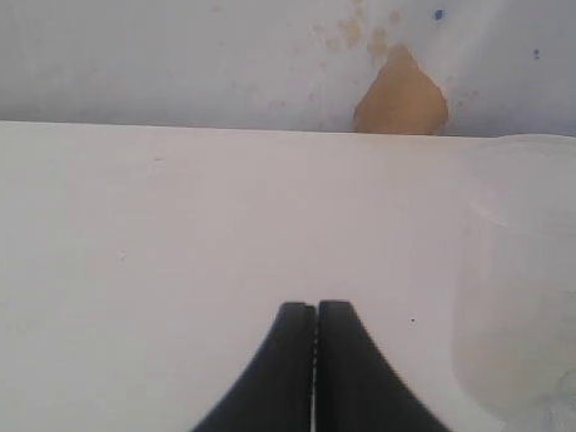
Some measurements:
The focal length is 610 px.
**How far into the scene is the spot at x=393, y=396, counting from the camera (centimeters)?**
8.4 centimeters

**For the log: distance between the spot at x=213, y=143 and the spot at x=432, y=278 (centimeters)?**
33.2 centimeters

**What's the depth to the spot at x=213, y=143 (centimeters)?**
70.9 centimeters

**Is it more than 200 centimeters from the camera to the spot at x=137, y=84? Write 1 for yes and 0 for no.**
0

